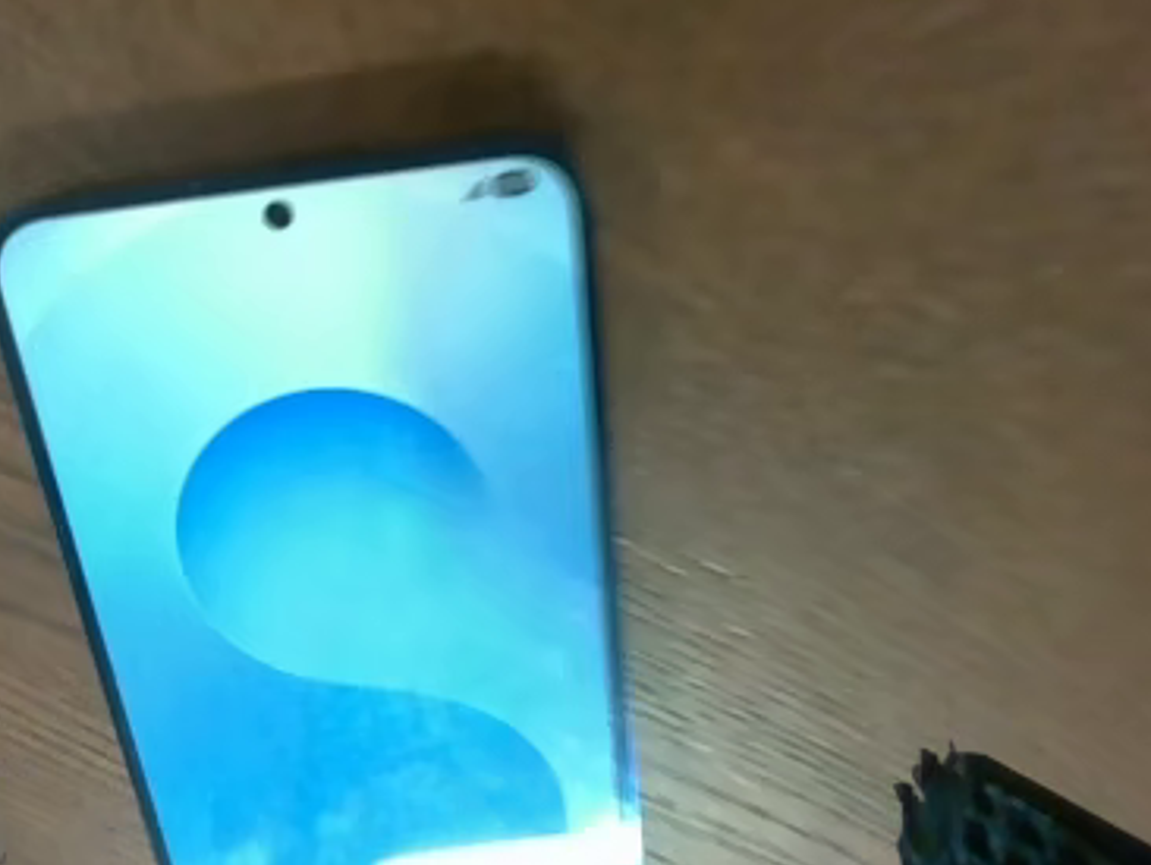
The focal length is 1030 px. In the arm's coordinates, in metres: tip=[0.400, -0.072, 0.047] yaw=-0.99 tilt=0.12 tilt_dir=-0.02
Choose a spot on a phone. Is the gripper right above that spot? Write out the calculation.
Phone: pixel (294, 341)
Spot straight below the gripper: (429, 546)
Error right in the image ≈ -0.018 m
Error up in the image ≈ 0.030 m
Image right, in the arm's axes = (cos(yaw), sin(yaw)) = (cos(-0.99), sin(-0.99)) = (0.549, -0.836)
Image up, in the arm's axes = (-sin(yaw), cos(yaw)) = (0.836, 0.549)
Move = error right × image right + error up × image up = -0.018 × (0.549, -0.836) + 0.030 × (0.836, 0.549) = (0.015, 0.032) m
Goal = tip + move = (0.400, -0.072) + (0.015, 0.032) = (0.415, -0.040) m
Length of the move = √(0.015² + 0.032²) = 0.035 m
Lined up (within 0.02 m)? 0.035 ≥ 0.02, so no
